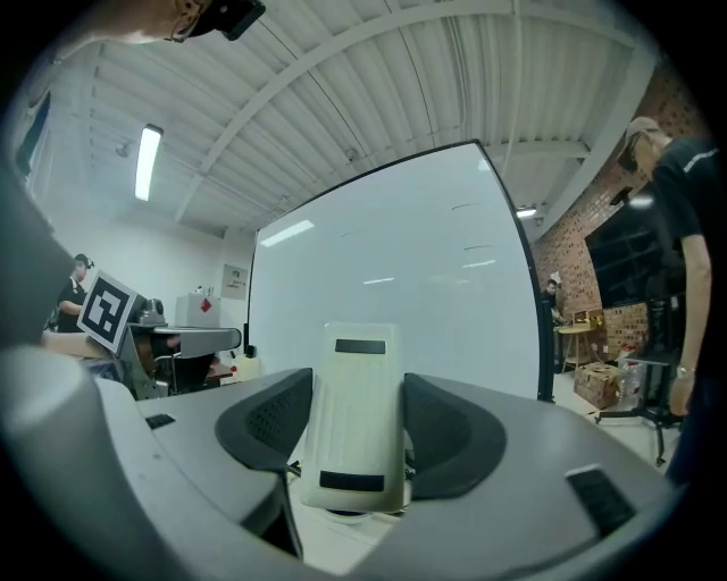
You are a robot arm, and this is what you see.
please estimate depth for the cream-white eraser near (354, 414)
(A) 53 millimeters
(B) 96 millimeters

B

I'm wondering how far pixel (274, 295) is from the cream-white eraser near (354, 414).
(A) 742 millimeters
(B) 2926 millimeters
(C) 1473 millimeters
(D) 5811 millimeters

A

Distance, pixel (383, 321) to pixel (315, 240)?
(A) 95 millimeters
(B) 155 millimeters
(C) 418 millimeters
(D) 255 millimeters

C

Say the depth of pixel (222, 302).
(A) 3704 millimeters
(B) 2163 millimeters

B

